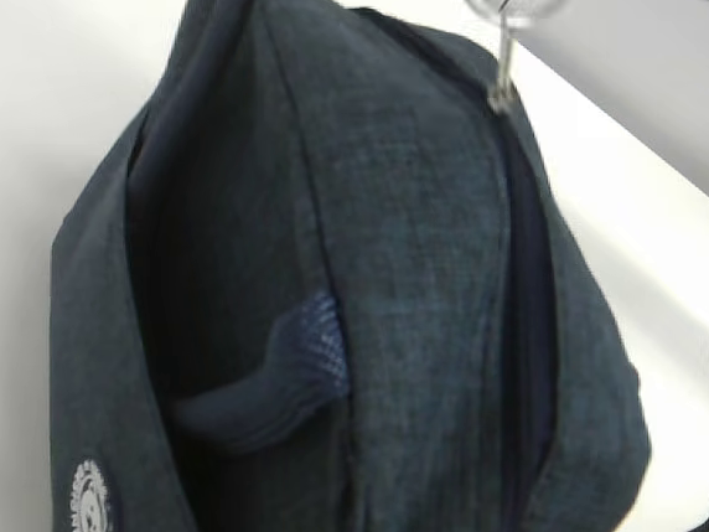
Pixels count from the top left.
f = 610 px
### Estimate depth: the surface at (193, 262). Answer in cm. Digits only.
16.0

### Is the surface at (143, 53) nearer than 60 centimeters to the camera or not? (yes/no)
Yes

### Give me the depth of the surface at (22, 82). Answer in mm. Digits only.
308

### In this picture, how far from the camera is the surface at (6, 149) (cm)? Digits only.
28.6

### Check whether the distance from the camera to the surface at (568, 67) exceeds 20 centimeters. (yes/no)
Yes

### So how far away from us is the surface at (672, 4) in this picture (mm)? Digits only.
527

